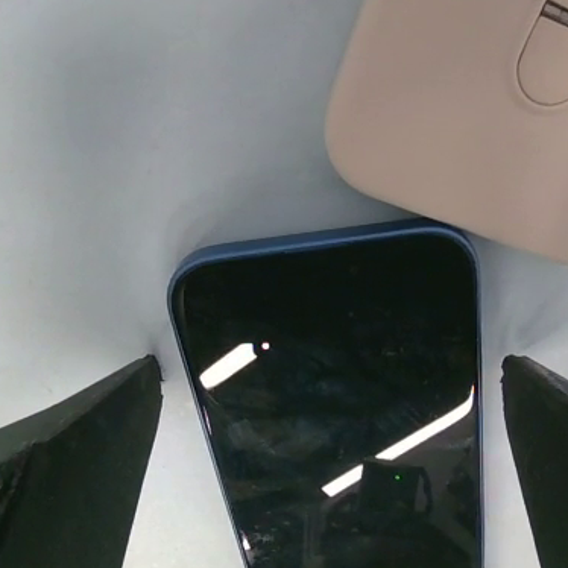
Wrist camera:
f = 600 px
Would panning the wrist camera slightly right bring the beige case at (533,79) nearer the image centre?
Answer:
yes
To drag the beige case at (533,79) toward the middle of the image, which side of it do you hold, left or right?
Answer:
left
